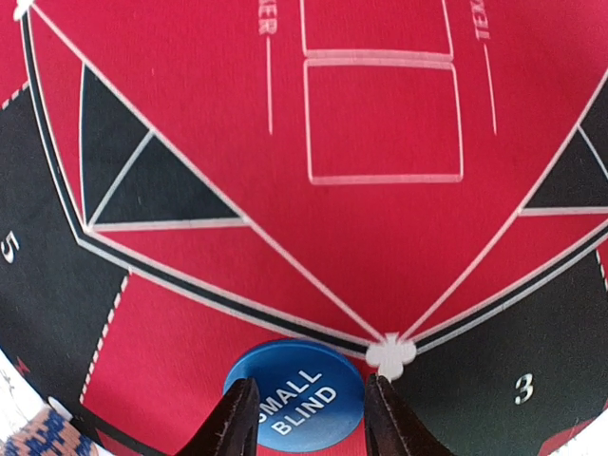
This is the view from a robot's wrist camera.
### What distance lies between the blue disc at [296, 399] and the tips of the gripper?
0.7 centimeters

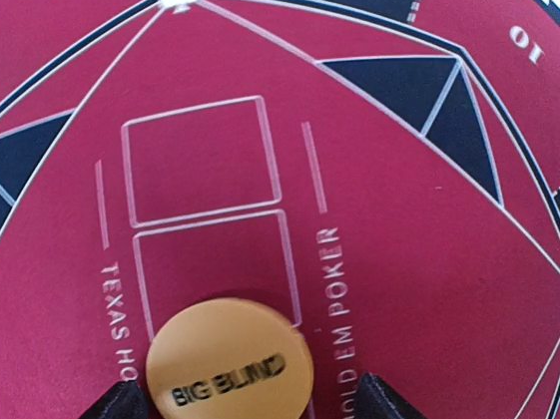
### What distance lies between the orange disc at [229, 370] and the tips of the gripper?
1.1 centimeters

